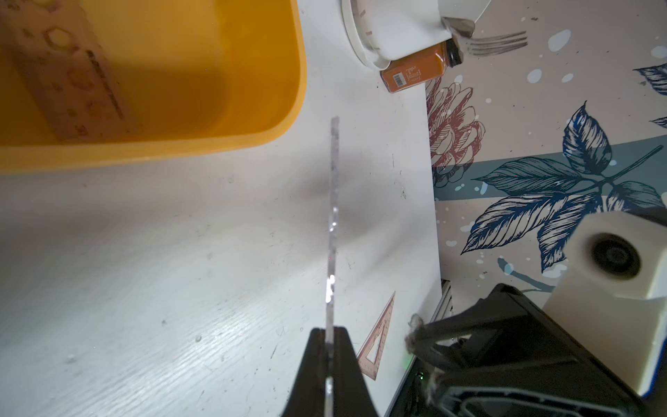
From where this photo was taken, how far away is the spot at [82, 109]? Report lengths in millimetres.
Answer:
roughly 109 millimetres
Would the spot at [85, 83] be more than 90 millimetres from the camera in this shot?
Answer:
yes
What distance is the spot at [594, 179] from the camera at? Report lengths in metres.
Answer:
roughly 0.46 metres
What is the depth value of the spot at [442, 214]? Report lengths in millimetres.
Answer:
roughly 651 millimetres
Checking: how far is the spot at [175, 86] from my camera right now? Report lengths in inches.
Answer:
roughly 6 inches
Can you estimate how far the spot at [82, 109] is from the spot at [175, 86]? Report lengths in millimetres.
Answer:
roughly 46 millimetres
